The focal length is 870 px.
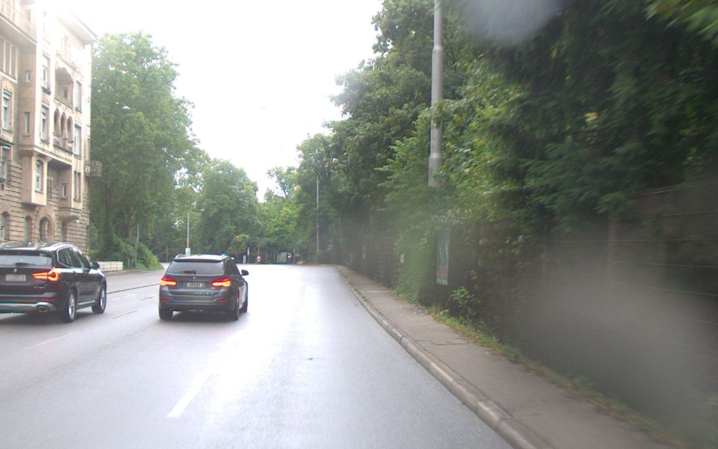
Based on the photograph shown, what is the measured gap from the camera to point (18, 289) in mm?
16891

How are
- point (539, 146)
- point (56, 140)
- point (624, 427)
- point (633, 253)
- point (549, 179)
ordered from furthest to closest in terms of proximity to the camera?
point (56, 140), point (539, 146), point (549, 179), point (633, 253), point (624, 427)

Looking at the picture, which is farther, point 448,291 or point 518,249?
point 448,291

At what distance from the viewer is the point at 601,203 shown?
889 centimetres

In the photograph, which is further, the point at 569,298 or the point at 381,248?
the point at 381,248

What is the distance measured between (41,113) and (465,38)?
52909mm

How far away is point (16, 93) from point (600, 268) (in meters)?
53.3

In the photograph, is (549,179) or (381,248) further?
(381,248)

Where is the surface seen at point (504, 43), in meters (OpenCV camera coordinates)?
(1.48, -1.74, 8.93)

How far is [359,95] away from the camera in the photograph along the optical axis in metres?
41.9

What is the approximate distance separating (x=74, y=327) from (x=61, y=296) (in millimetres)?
730

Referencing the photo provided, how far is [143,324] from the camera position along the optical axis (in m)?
18.1

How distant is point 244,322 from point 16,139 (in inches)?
1686

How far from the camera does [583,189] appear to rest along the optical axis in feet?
28.7

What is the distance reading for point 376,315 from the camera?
21.4 m

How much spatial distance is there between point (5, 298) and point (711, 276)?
1372cm

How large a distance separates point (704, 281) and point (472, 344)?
20.1 feet

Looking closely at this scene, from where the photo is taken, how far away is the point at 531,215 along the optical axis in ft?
36.4

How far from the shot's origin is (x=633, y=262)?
27.4 ft

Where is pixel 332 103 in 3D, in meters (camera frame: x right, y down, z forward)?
(-1.30, -5.56, 42.30)

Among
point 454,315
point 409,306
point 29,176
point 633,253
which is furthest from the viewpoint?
point 29,176

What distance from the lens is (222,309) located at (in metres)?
18.5

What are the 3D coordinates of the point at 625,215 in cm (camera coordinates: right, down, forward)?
(255, -8, 844)
